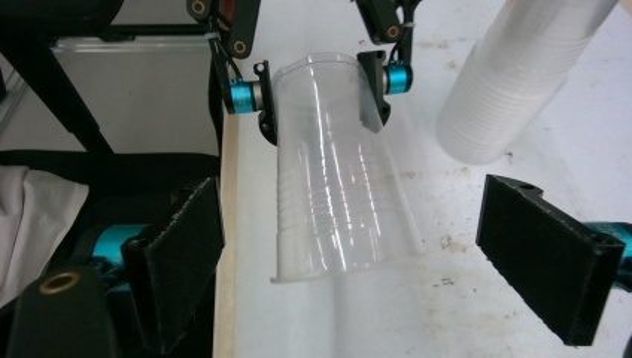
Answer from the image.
distance from camera to the cup at [343, 194] ... 5.0 inches
Euclidean distance the cup at [343, 194] to pixel [614, 209] ... 11.4 inches
pixel [440, 152]-pixel [370, 84] closer to camera ... pixel [370, 84]
